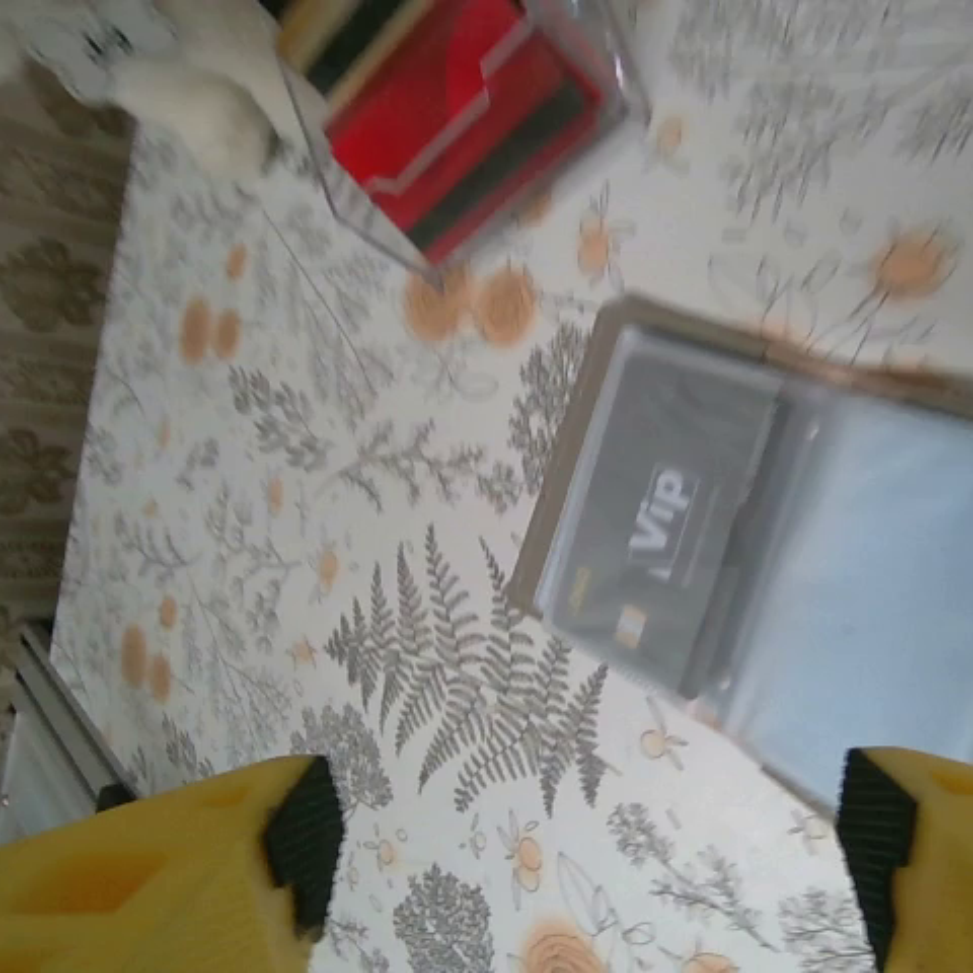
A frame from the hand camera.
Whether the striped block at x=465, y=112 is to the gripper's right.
no
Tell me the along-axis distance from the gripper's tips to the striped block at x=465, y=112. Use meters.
Roughly 0.202 m ahead of the tips.
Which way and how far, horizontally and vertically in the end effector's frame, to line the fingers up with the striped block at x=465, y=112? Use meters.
Move 0.036 m left and 0.073 m up.
